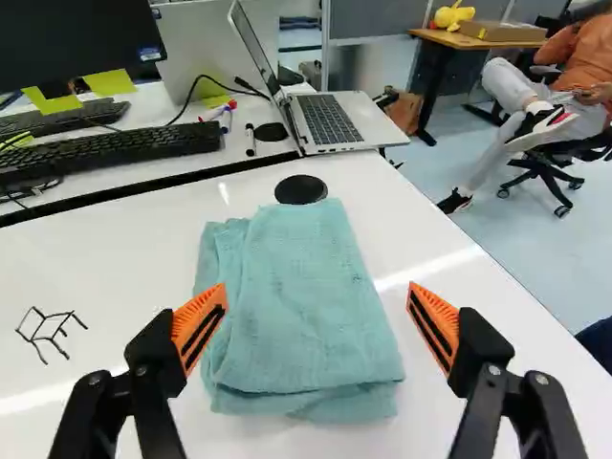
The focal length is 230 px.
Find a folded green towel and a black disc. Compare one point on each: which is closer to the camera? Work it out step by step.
Folded green towel: pixel (307, 295), depth ≈ 25.2 cm
Black disc: pixel (300, 189), depth ≈ 39.2 cm
Comparison: 25.2 < 39.2
Answer: folded green towel
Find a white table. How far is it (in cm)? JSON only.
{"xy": [104, 250], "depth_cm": 31.1}
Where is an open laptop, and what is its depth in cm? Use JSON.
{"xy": [336, 120], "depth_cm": 52.8}
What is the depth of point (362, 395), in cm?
19.3
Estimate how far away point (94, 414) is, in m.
0.086
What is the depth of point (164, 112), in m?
0.597
